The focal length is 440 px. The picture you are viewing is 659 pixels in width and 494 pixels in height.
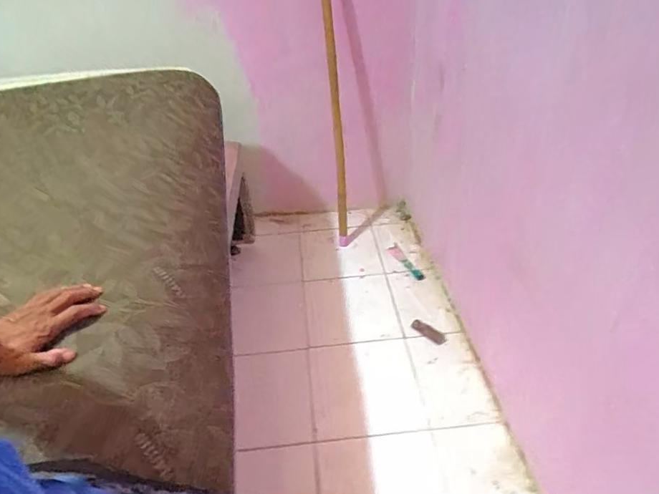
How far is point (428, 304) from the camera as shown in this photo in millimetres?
1493

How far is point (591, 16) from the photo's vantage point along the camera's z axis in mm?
741

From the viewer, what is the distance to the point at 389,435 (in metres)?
1.13

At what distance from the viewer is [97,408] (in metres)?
0.53

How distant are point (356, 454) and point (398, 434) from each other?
122 millimetres

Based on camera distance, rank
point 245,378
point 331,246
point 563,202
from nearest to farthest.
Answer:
point 245,378, point 563,202, point 331,246

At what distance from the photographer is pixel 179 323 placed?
0.65 metres

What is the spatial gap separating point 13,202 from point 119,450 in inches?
22.65

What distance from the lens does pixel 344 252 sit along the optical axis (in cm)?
173.2

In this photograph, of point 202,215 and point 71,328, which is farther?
point 202,215

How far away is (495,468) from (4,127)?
1483mm

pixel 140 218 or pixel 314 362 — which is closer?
pixel 140 218

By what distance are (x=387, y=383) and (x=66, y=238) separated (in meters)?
0.91

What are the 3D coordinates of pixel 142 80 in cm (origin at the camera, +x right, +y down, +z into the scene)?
(-50.5, -44.9, 118.2)

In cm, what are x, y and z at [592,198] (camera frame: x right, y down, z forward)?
(86.7, -15.9, 145.3)

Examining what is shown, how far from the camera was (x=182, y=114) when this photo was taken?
1.07 metres

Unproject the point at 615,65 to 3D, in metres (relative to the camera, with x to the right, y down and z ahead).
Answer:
(0.593, -0.377, 0.915)

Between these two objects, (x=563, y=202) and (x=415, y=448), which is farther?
(x=563, y=202)

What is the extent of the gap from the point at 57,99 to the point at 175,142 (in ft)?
1.43

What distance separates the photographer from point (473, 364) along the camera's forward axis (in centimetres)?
128.8

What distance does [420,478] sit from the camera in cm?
103.8

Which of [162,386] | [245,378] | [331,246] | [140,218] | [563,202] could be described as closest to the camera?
[162,386]

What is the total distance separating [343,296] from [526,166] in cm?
75.0
